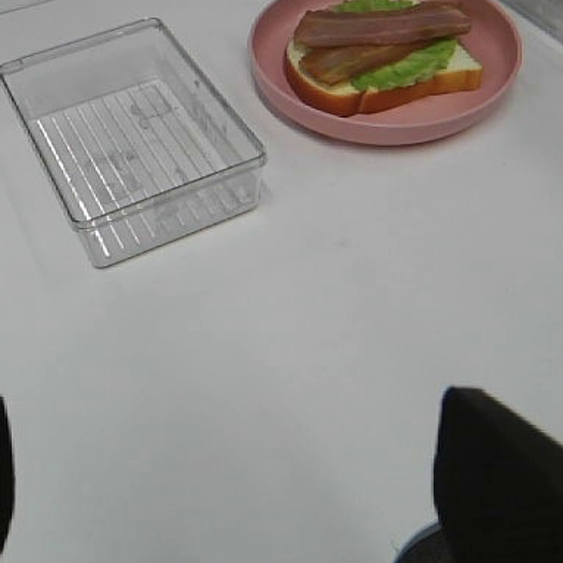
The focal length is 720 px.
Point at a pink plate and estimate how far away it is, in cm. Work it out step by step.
Position in the image: (431, 118)
Edges: (252, 58), (521, 58)
Size in the image = 521 - 252 = 269 px
Real size: about 20.4 cm
Depth = focal length * real size / size in the image = 720 * 20.4 / 269 = 54.6 cm
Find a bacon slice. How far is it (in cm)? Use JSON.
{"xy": [335, 63], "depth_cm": 55.0}
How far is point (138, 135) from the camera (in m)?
0.558
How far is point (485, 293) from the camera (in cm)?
44.4
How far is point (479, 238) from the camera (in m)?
0.472
